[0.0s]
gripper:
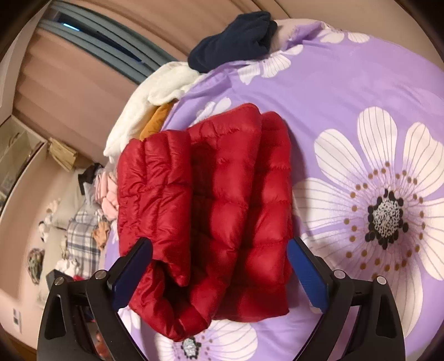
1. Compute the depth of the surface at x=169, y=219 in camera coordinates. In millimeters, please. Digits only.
142
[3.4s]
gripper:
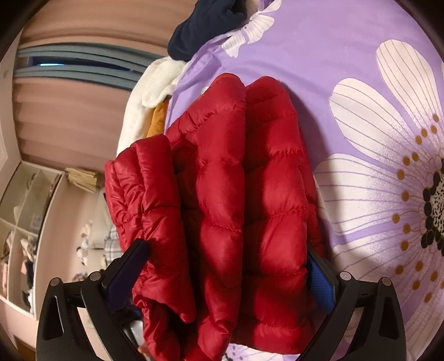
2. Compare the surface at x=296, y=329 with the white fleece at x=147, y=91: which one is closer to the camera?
surface at x=296, y=329
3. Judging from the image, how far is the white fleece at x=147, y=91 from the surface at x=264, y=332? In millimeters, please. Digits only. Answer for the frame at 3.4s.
646
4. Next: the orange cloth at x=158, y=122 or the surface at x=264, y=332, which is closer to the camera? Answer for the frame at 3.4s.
surface at x=264, y=332
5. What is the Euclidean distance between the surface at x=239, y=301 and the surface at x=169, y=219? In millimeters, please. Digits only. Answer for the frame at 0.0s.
99
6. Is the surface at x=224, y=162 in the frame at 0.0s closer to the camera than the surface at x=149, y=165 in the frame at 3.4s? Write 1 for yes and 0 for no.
0
